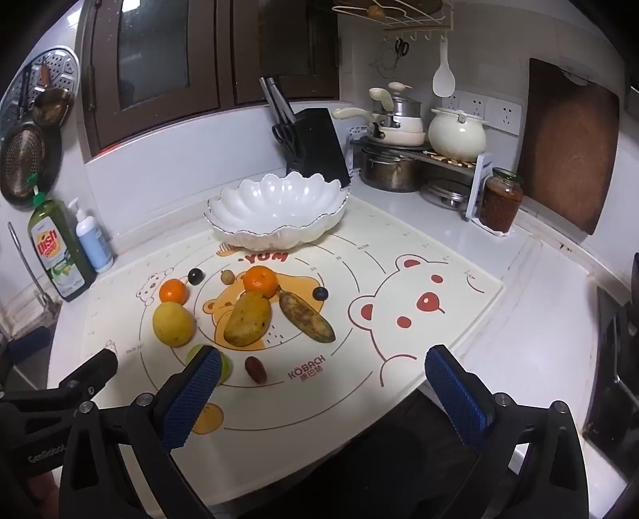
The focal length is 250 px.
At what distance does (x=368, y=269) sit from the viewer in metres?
0.39

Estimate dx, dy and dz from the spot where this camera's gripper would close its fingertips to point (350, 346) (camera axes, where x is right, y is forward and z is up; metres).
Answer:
(0.031, 0.150, -0.048)

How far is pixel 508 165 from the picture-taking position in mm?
488

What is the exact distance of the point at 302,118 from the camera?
489 mm

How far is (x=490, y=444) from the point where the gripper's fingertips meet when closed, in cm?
9.7

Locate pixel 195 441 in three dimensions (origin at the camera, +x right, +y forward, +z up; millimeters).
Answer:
(-130, 184, -170)

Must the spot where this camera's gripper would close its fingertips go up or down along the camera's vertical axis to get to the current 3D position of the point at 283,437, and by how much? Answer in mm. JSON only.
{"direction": "down", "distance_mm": 119}

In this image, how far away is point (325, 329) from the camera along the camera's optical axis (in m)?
0.27

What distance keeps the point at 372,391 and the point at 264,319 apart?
147 mm

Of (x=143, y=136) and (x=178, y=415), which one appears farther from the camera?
(x=143, y=136)

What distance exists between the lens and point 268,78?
0.41 m

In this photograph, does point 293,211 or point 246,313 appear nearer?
point 246,313

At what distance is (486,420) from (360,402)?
0.627 ft

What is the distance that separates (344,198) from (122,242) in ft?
1.77

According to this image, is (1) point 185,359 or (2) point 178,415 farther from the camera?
(1) point 185,359

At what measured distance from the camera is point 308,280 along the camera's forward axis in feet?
1.22

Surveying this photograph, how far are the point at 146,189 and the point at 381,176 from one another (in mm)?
615

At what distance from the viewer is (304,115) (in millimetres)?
495

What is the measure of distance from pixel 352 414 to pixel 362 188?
1.996 feet

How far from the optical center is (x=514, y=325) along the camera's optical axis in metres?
0.28

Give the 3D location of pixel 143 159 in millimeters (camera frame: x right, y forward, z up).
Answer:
(-412, 410, 264)

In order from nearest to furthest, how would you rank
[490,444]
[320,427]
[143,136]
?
[490,444], [320,427], [143,136]

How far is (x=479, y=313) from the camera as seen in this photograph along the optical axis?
0.30m

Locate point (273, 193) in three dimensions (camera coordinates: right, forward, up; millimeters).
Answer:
(-118, 559, 194)

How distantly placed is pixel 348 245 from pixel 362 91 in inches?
22.87

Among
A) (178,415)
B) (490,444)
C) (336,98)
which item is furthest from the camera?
(336,98)

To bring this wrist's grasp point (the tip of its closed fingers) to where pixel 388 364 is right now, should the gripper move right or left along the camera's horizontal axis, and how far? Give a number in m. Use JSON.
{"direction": "right", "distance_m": 0.073}
